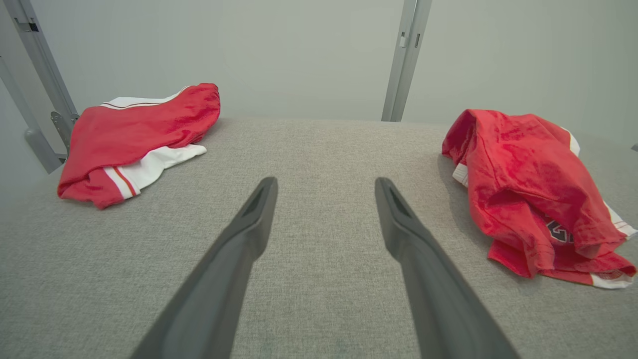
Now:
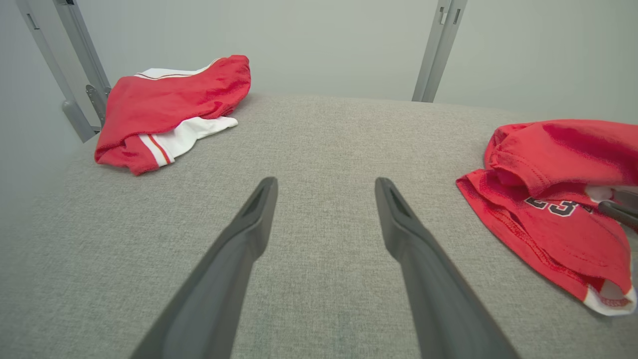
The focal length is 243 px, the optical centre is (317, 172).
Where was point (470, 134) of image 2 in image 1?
[430, 152]
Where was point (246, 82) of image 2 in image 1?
[215, 108]
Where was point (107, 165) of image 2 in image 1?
[70, 200]
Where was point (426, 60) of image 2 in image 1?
[392, 80]
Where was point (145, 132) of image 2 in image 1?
[110, 165]
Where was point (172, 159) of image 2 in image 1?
[138, 191]
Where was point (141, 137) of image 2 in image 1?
[106, 170]
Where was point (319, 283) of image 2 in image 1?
[284, 309]
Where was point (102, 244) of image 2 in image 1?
[65, 283]
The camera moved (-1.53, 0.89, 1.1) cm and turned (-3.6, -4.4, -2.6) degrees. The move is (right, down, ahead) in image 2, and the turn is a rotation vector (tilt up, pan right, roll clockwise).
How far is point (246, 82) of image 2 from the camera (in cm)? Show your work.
Same point in image 1: (215, 108)
Lens distortion: small
Corrected for the turn = (215, 108) rotated by (3.6, 4.4, 2.6) degrees = (238, 89)
Parallax in x = 238 − 246 = -8 px, too small to triangulate
Estimated depth ≈ 36.2 cm
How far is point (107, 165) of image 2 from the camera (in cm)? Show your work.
Same point in image 1: (70, 200)
Lens distortion: too large to triangulate
Estimated depth ≈ 24.3 cm
